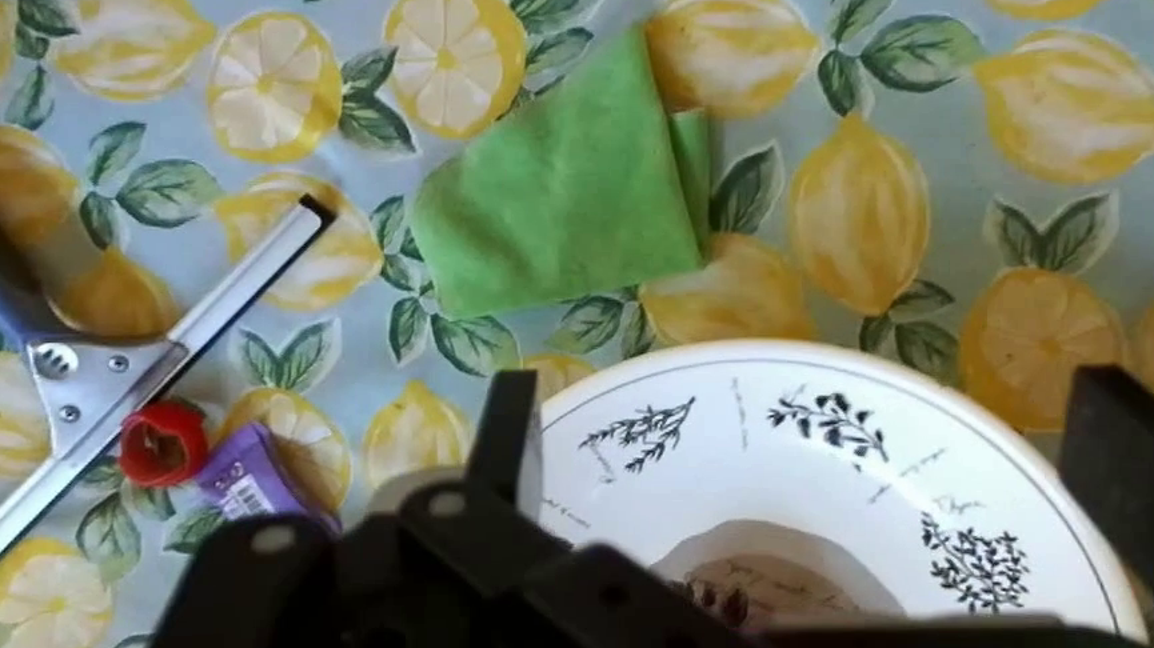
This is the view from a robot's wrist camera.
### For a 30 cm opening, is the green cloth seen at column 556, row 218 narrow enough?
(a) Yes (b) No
a

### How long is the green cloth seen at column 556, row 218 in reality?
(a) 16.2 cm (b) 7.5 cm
a

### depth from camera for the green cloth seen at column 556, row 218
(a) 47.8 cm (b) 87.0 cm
a

